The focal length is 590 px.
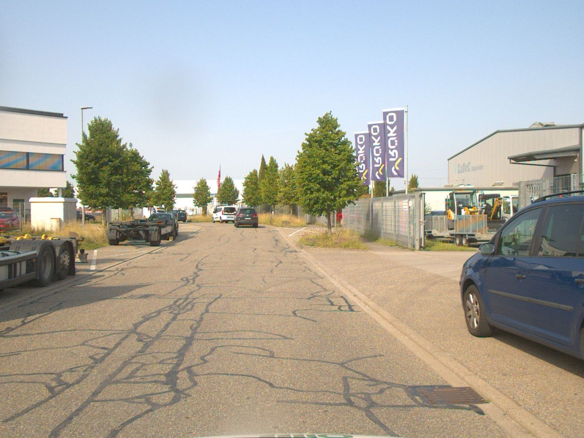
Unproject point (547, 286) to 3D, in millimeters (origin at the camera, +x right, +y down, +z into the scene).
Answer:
(2432, 614, 5696)

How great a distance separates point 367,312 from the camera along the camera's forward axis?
374 inches

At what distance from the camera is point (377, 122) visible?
3144 cm

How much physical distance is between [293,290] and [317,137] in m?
15.7

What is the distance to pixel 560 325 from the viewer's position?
5586 mm

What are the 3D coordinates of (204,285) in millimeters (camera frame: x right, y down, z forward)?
(-1905, 1387, 12787)

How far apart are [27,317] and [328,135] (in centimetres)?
1908

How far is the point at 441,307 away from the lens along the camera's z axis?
31.6ft

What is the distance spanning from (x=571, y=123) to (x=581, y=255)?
5109 centimetres

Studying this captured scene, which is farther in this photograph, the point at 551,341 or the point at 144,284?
the point at 144,284

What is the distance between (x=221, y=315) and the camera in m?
9.08

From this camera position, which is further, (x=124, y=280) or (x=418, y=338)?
(x=124, y=280)

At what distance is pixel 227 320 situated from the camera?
8.79 m

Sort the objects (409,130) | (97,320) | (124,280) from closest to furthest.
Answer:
(97,320)
(124,280)
(409,130)

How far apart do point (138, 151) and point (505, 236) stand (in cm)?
3399

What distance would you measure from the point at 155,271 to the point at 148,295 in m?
5.50

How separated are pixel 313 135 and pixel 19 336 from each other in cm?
2035

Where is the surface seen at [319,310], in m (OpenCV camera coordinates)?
(0.46, 1.45, 9.82)

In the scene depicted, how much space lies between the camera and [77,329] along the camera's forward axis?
8.14 meters

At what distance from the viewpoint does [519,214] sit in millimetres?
6556

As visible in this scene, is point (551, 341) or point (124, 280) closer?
point (551, 341)

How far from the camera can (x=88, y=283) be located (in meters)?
14.1

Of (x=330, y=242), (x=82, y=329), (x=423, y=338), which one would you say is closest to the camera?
(x=423, y=338)
